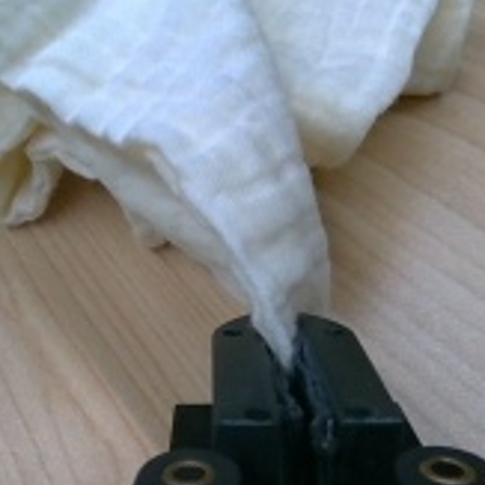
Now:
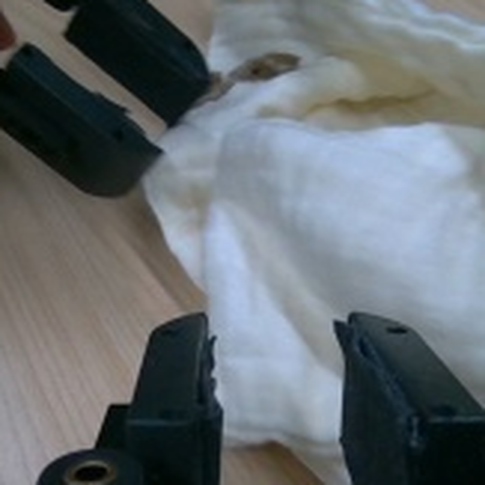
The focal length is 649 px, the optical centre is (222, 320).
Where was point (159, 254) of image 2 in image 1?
hidden
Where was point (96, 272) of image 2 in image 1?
hidden
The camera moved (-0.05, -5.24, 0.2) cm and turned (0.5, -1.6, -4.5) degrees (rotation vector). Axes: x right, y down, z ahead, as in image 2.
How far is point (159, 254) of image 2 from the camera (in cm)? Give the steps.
Same point in image 1: hidden, so can't triangulate
Depth by eye ≈ 19.5 cm
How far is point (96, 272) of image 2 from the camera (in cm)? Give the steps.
Same point in image 1: hidden, so can't triangulate
Depth by eye ≈ 19.4 cm
